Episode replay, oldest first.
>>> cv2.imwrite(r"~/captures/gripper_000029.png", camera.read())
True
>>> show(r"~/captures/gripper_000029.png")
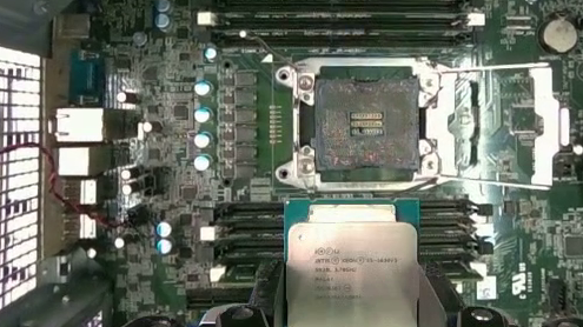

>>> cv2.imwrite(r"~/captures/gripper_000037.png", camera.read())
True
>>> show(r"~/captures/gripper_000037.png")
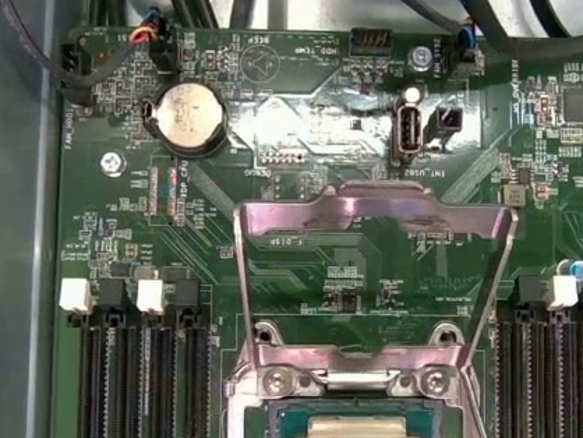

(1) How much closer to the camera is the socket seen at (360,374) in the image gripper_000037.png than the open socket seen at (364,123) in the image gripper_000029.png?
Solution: 10.2 cm.
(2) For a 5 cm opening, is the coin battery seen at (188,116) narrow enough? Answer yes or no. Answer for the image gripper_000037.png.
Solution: Yes.
